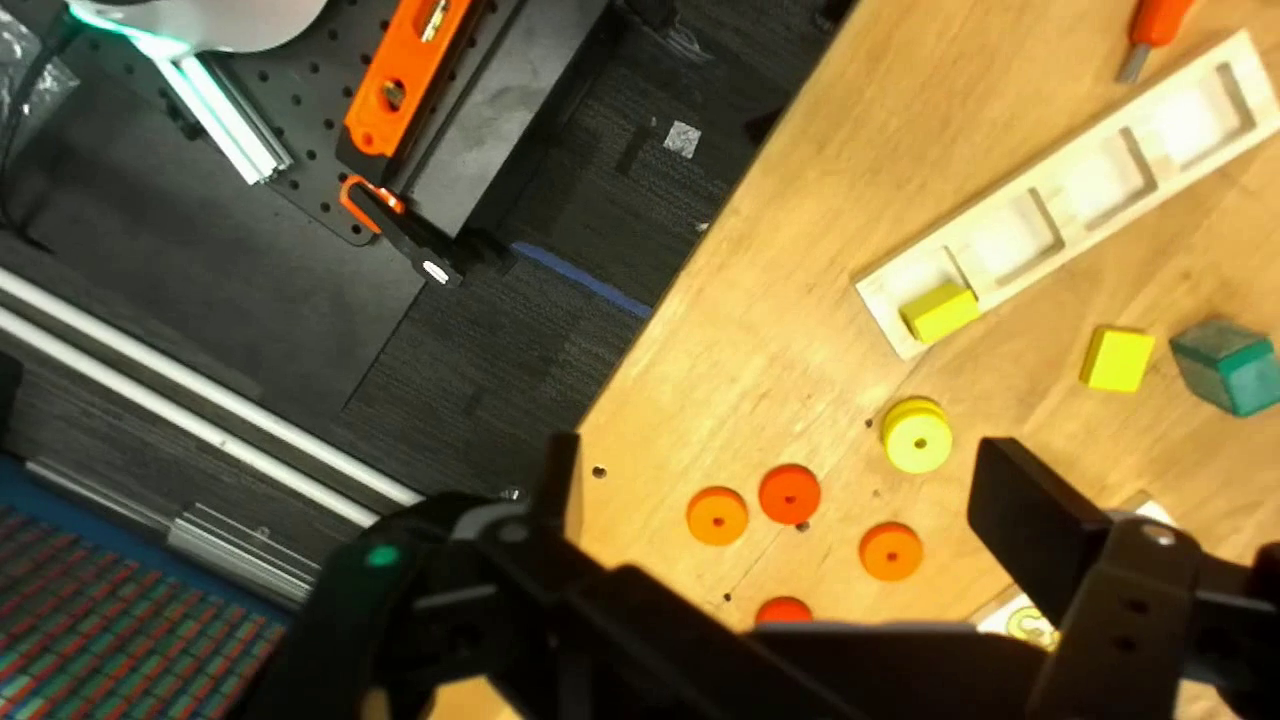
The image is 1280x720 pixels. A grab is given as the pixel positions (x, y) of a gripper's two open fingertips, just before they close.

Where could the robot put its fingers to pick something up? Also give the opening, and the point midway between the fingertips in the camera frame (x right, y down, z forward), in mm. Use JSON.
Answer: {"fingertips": [[866, 457], [957, 398]], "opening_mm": 61, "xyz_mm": [158, 38, 432]}

